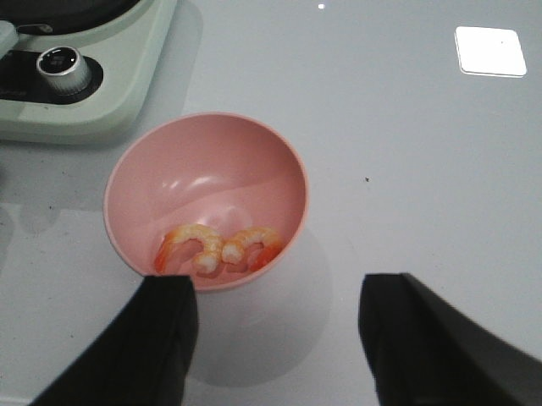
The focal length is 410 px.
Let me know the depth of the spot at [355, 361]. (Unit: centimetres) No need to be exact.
27cm or so.
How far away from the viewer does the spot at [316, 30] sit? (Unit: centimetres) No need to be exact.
Estimated at 44cm.
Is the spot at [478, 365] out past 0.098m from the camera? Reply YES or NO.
NO.
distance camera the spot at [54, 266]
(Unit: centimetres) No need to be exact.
Around 31cm.
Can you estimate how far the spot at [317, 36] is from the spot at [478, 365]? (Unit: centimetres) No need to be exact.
Just about 41cm.
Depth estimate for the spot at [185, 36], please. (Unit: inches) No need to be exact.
Maybe 17in.
